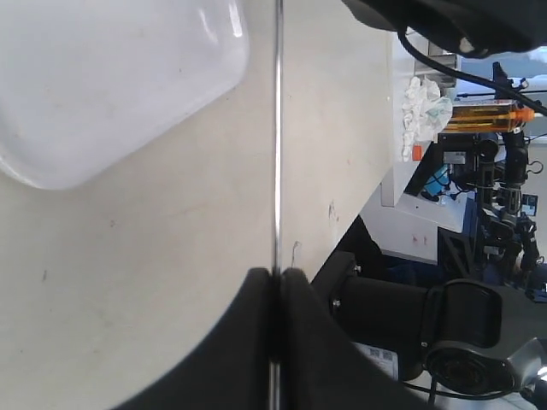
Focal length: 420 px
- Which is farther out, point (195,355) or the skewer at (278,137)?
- the skewer at (278,137)
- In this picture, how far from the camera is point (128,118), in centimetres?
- approximately 21.2 cm
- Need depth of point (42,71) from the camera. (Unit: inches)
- approximately 6.8 in
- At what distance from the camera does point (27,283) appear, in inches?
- approximately 6.8 in
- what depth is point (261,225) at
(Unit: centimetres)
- approximately 34.4 cm
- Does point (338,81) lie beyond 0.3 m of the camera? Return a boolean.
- true
